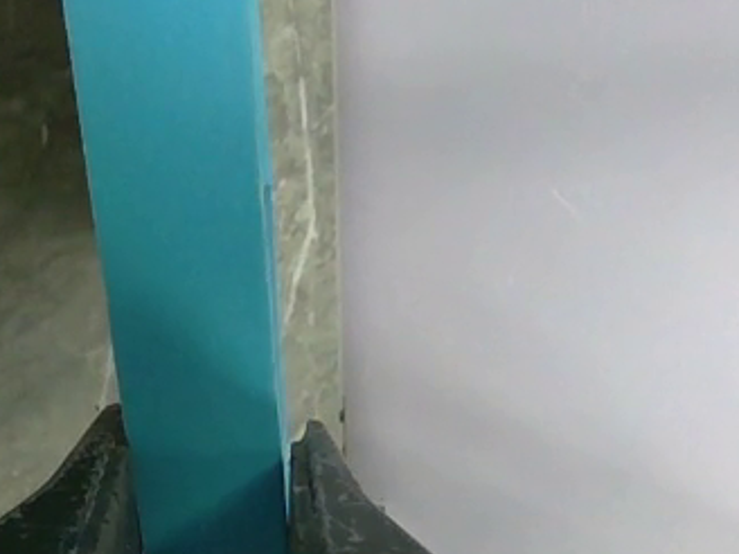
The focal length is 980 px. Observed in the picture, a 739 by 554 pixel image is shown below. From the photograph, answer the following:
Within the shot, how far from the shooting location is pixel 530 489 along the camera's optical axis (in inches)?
26.97

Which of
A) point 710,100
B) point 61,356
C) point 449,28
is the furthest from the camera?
point 449,28

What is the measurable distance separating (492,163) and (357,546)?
0.59 metres

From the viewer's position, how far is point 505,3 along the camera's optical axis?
2.126ft

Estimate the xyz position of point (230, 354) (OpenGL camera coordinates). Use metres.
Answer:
(-0.017, -0.010, -0.119)

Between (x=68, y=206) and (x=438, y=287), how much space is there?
0.32 m

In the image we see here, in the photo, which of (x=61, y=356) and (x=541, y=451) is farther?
(x=541, y=451)

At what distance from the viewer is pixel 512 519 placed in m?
0.69

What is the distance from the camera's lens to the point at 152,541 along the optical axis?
5.05 inches

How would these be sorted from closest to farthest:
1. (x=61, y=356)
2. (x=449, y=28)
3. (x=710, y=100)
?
(x=61, y=356)
(x=710, y=100)
(x=449, y=28)

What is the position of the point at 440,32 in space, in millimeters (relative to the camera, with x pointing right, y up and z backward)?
(45, 164, -670)

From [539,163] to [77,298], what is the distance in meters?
0.33

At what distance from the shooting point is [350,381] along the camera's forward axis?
738 millimetres

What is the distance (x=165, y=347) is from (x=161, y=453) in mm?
15

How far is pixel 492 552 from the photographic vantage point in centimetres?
70.5

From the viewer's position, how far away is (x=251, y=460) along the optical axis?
4.93 inches

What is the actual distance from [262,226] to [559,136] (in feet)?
1.81

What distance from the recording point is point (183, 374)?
0.393 feet

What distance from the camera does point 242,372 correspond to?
0.12 metres

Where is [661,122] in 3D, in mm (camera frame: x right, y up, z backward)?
(174, 93, -614)

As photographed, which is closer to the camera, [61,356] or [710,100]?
[61,356]

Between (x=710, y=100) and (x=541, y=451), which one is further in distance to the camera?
(x=541, y=451)

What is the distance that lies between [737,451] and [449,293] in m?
0.21
